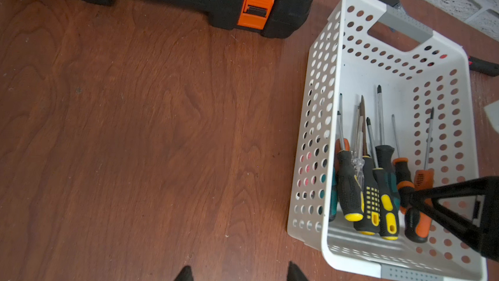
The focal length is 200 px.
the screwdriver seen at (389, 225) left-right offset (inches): 7.1 right
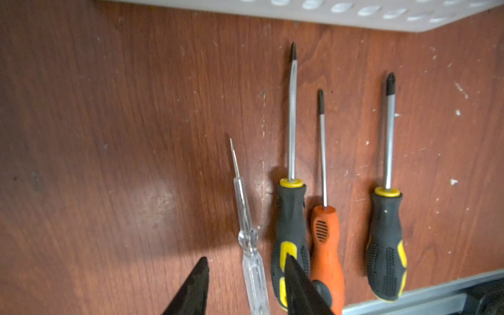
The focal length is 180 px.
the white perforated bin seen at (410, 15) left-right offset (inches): 3.8 right
